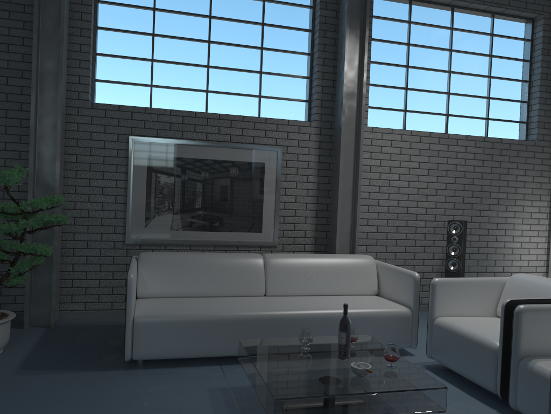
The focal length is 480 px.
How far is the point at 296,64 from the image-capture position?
509 centimetres

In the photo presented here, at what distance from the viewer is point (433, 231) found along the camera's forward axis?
5.36m

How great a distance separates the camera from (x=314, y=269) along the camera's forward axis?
4193 millimetres

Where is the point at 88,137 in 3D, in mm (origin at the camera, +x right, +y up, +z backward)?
(-1726, 643, -4403)

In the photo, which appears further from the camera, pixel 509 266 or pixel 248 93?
pixel 509 266

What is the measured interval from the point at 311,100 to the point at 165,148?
163cm

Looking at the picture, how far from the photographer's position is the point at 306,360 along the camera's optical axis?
2.70m

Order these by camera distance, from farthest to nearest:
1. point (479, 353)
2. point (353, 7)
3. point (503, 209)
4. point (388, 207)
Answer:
point (503, 209) → point (388, 207) → point (353, 7) → point (479, 353)

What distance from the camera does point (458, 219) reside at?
544 cm

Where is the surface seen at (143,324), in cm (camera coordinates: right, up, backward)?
(-90, -79, -324)

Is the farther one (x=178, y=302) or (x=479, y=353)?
(x=178, y=302)

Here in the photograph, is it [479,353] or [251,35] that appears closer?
[479,353]

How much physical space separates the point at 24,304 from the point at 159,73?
2460 millimetres

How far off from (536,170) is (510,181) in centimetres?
38

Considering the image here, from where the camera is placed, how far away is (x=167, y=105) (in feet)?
15.6

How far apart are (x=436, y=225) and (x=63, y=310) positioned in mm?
3953

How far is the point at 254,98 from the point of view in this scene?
4989 millimetres

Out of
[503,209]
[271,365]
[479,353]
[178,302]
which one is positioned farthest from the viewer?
[503,209]

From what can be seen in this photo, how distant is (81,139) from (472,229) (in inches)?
169

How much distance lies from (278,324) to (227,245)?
145 cm

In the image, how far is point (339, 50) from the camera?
4853 mm

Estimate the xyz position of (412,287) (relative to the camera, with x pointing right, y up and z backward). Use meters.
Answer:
(1.09, -0.64, -3.79)

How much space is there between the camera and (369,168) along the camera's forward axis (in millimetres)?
5135
